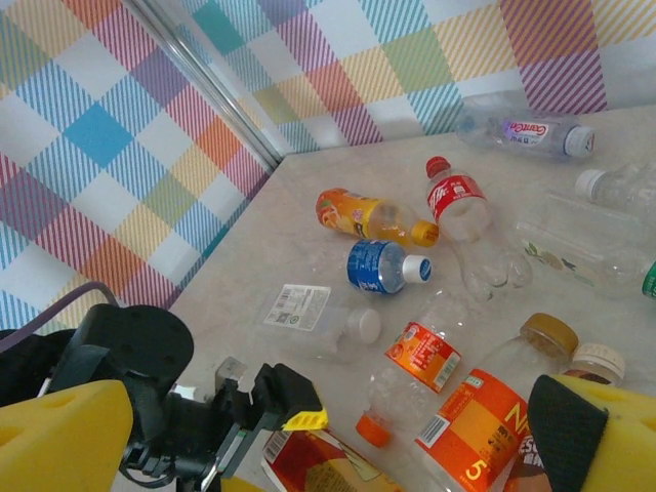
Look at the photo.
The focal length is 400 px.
the green cap near (x=651, y=280) left or right of hand: right
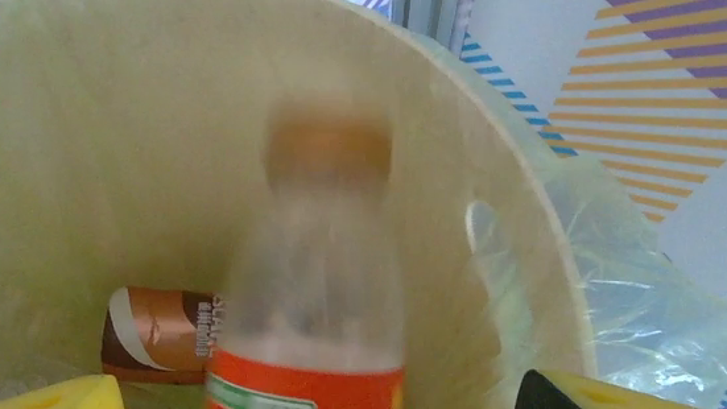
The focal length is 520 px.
the brown-labelled bottle near (x=157, y=329) left or right of hand: left
